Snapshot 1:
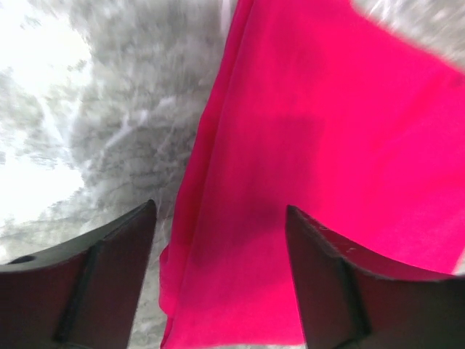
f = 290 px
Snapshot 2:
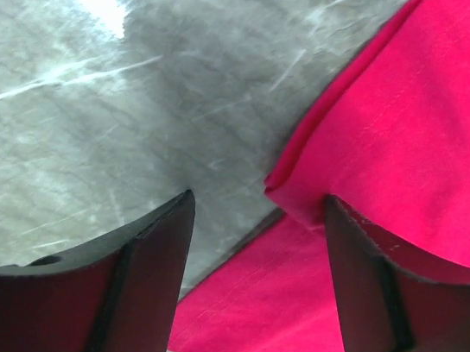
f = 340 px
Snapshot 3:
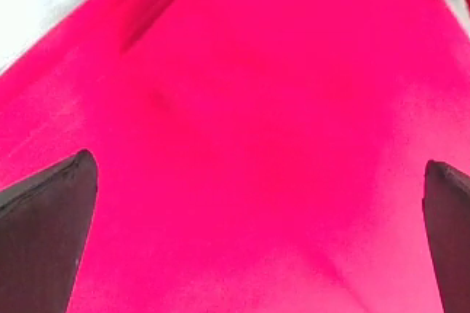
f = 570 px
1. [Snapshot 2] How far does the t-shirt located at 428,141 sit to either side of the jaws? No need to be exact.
8 centimetres right
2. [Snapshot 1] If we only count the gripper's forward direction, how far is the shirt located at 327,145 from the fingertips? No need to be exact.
About 4 centimetres
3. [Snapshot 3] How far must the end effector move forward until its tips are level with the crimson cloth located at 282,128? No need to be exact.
About 6 centimetres
